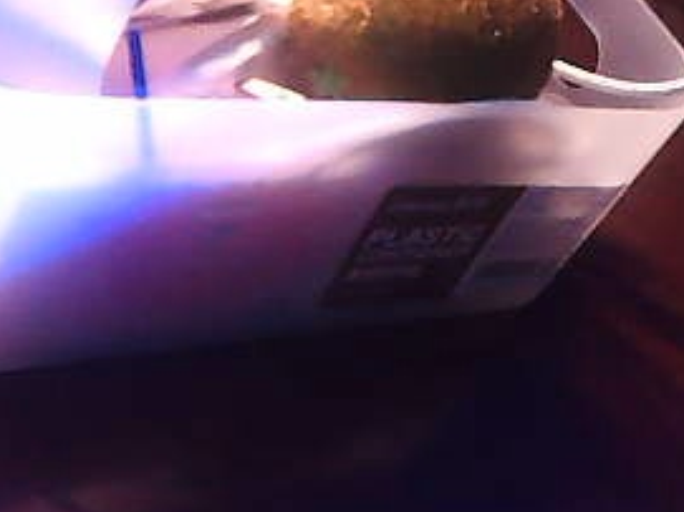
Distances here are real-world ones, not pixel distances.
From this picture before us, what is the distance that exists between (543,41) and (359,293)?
8.0 cm

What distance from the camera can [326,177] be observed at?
0.251 metres

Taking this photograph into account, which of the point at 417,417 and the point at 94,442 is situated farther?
the point at 417,417

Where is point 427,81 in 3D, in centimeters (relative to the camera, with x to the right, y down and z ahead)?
(2.0, -4.0, 26.3)

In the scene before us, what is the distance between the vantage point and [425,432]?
0.304 m

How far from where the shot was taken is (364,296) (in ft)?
0.988

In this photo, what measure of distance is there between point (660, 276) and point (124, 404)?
0.204 meters

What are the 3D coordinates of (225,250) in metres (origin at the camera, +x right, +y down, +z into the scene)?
(-0.026, -0.001, 0.258)

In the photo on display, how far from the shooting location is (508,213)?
0.297 metres

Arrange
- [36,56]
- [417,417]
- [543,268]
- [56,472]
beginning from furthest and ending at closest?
[543,268] → [417,417] → [56,472] → [36,56]

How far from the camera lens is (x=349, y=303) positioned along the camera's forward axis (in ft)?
0.986

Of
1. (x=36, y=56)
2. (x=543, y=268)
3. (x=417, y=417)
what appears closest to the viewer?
(x=36, y=56)

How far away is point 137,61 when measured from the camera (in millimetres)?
245

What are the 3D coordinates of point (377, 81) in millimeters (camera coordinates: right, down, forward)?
(8, -40, 262)

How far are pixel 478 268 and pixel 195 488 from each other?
100 millimetres

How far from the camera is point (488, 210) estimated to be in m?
0.292

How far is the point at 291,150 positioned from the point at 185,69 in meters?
0.035

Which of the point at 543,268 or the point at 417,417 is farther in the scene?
the point at 543,268

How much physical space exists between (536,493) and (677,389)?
0.078 metres

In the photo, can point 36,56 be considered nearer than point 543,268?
Yes

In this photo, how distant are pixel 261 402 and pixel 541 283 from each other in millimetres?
98

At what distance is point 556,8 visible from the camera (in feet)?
0.901

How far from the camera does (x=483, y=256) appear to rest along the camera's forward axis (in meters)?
0.310
